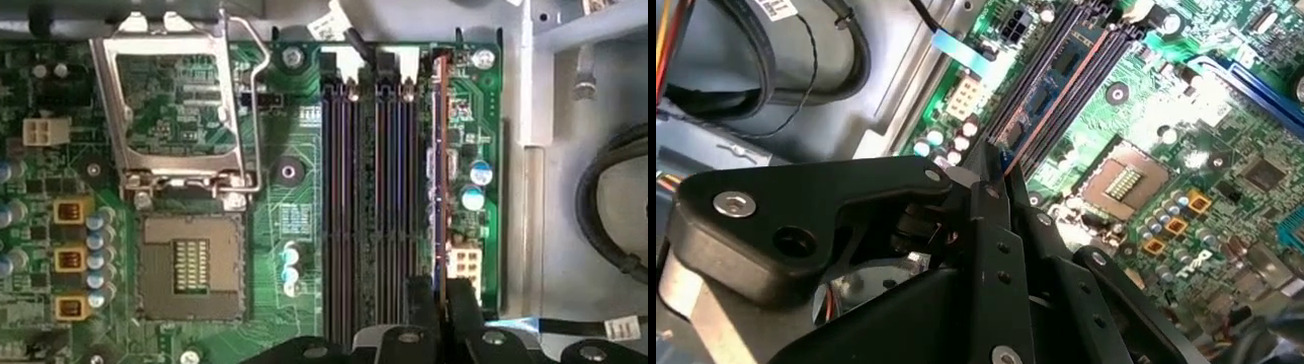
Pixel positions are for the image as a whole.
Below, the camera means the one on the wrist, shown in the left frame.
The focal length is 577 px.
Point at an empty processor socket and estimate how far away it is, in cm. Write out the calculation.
Position in the image: (188, 264)
Edge pixels: (140, 268), (242, 268)
Size in the image = 242 - 140 = 102 px
Real size ≈ 3.9 cm
Depth = focal length × real size / size in the image = 577 × 3.9 / 102 = 22.1 cm
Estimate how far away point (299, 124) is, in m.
0.220
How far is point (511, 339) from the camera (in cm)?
11.5
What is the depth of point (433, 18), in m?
0.229
